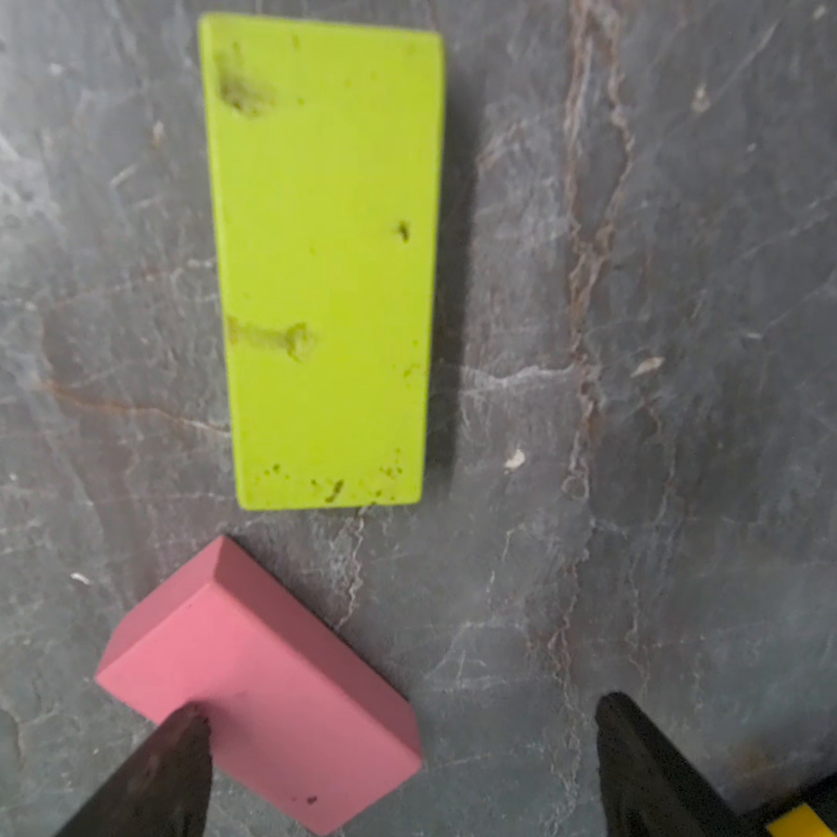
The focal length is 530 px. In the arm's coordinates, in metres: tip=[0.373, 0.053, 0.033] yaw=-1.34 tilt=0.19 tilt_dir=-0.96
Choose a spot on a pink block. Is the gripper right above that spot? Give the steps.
Pink block: pixel (217, 644)
Spot straight below the gripper: (387, 679)
Offset right in the picture ≈ -0.030 m
Offset up in the picture ≈ 0.018 m
Picture right, in the arm's axes = (cos(yaw), sin(yaw)) = (cos(-1.34), sin(-1.34)) = (0.229, -0.973)
Picture up, in the arm's axes = (-sin(yaw), cos(yaw)) = (0.973, 0.229)
Move = offset right × picture right + offset up × picture up = -0.030 × (0.229, -0.973) + 0.018 × (0.973, 0.229) = (0.011, 0.033) m
Target = tip + move = (0.373, 0.053) + (0.011, 0.033) = (0.384, 0.086) m
Length of the move = √(0.011² + 0.033²) = 0.035 m
Lined up (within 0.02 m)? 0.035 ≥ 0.02, so no
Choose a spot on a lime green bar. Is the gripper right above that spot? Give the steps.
Lime green bar: pixel (322, 98)
Spot straight below the gripper: (387, 679)
Offset right in the picture ≈ -0.009 m
Offset up in the picture ≈ 0.094 m
Picture right, in the arm's axes = (cos(yaw), sin(yaw)) = (cos(-1.34), sin(-1.34)) = (0.229, -0.973)
Picture up, in the arm's axes = (-sin(yaw), cos(yaw)) = (0.973, 0.229)
Move = offset right × picture right + offset up × picture up = -0.009 × (0.229, -0.973) + 0.094 × (0.973, 0.229) = (0.089, 0.030) m
Target = tip + move = (0.373, 0.053) + (0.089, 0.030) = (0.462, 0.083) m
Length of the move = √(0.089² + 0.030²) = 0.094 m
Lined up (within 0.02 m)? 0.094 ≥ 0.02, so no
